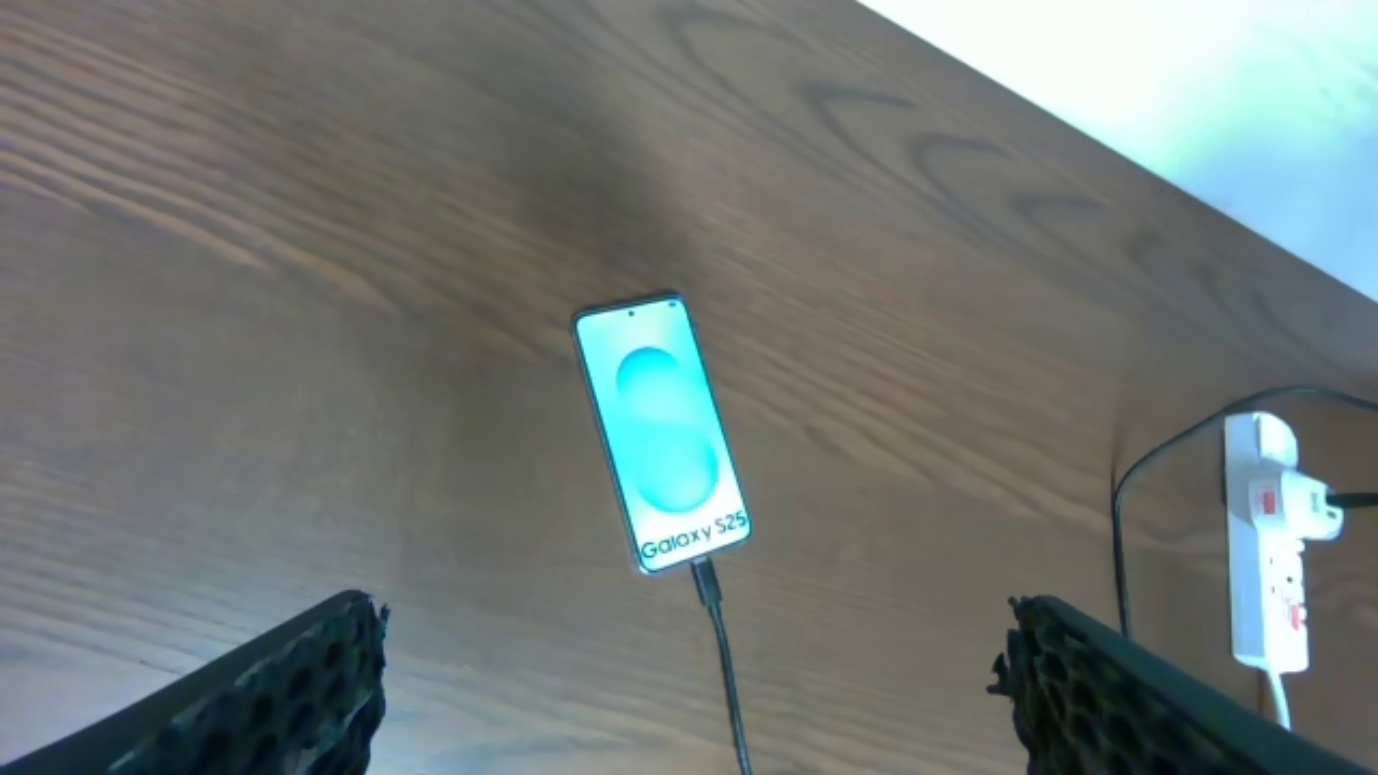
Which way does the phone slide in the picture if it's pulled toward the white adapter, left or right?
right
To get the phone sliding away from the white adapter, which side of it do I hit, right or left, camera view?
right
